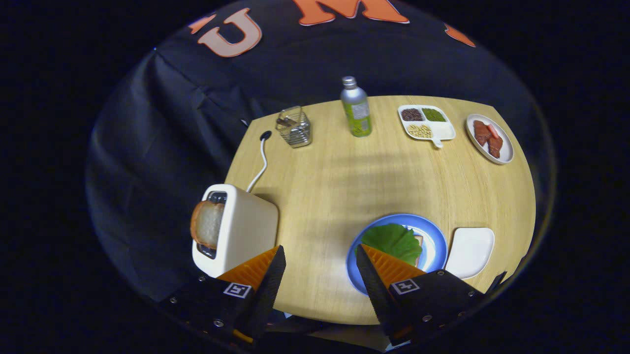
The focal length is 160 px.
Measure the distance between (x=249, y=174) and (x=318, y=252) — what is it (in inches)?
14.78

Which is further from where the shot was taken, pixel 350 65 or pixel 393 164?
pixel 350 65

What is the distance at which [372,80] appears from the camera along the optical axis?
1.581 feet

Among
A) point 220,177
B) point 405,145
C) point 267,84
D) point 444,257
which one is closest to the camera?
point 444,257

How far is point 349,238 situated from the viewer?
1.071 feet

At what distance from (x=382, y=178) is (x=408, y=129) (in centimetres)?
18.7

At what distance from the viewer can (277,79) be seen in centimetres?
58.6

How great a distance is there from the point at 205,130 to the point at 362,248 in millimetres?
983

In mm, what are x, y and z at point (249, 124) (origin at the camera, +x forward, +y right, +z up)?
(913, -460, 442)

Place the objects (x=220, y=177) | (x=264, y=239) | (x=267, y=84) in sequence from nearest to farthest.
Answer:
(x=264, y=239), (x=267, y=84), (x=220, y=177)

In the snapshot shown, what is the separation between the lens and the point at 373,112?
0.47 metres

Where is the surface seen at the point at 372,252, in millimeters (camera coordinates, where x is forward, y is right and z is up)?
(119, 44, -66)

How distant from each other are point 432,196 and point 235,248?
0.42 metres

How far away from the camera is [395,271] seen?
0.08 meters

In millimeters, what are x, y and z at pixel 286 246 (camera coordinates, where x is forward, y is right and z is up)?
(363, -82, -176)

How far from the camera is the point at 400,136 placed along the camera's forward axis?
39.3 cm

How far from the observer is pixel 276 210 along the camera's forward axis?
1.285ft

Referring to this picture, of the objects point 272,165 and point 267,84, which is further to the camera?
point 267,84

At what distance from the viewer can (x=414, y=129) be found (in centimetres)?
37.6

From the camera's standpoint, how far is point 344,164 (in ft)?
1.36

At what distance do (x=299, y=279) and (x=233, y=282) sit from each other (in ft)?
1.00

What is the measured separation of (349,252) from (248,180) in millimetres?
411

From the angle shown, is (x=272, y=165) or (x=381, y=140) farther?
(x=272, y=165)
